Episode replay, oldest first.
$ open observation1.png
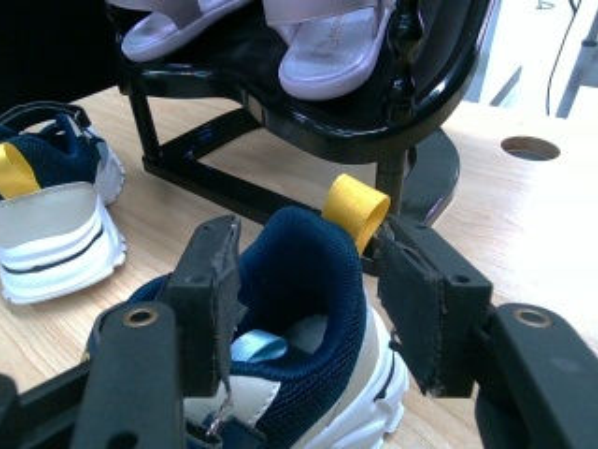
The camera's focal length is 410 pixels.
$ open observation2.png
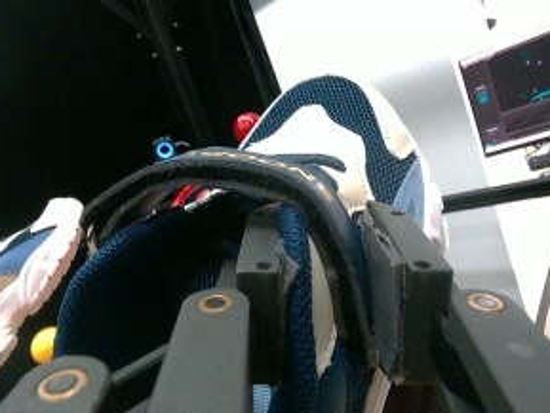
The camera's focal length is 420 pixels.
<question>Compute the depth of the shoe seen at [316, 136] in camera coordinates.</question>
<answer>16.9 centimeters</answer>
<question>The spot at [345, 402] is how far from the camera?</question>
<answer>9.3 centimeters</answer>
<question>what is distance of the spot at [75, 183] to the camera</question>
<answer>128.6 centimeters</answer>
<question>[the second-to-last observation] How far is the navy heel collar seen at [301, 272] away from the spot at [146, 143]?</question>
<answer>27.8 centimeters</answer>
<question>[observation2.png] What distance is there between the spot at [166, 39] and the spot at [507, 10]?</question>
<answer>120.7 centimeters</answer>
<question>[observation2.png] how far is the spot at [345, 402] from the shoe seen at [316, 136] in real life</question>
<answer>10.6 centimeters</answer>
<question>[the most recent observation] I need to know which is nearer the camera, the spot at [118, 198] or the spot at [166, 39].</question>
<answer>the spot at [118, 198]</answer>
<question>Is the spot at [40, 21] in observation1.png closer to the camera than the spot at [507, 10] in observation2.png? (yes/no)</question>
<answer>yes</answer>
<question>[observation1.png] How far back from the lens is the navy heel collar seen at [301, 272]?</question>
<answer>16.3 centimeters</answer>
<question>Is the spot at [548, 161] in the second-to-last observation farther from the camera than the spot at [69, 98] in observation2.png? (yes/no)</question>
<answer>no</answer>
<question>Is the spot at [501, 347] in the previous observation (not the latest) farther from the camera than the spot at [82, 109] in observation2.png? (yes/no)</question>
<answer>no</answer>
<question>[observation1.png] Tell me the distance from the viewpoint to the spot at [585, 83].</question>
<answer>145.1 centimeters</answer>
